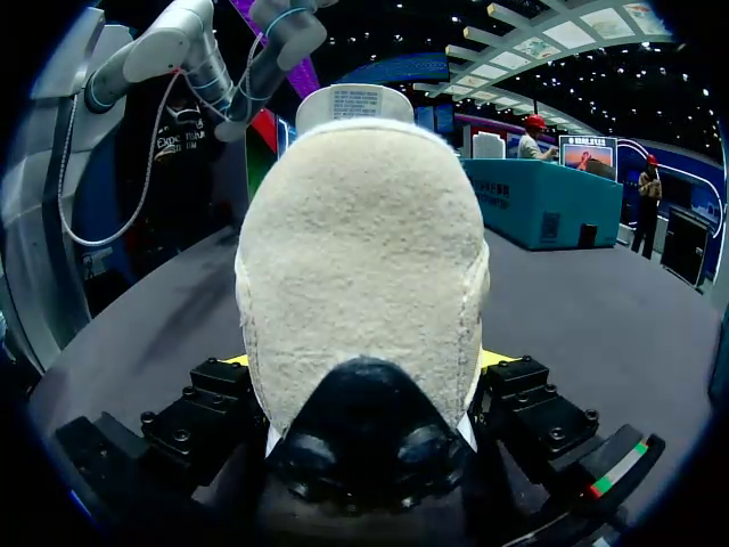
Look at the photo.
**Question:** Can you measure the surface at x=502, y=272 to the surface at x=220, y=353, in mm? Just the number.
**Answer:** 290

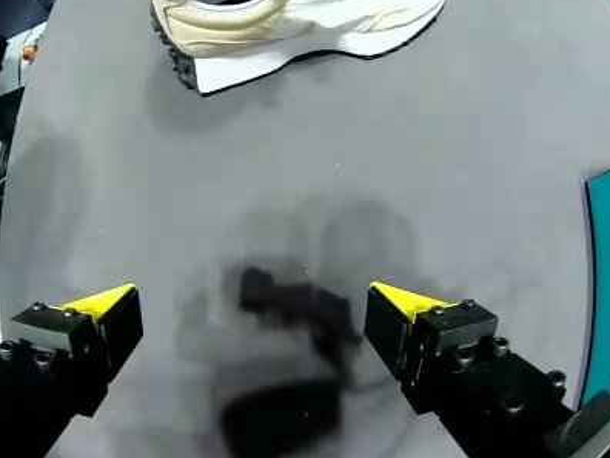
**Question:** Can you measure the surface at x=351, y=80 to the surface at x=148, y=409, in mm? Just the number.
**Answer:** 332

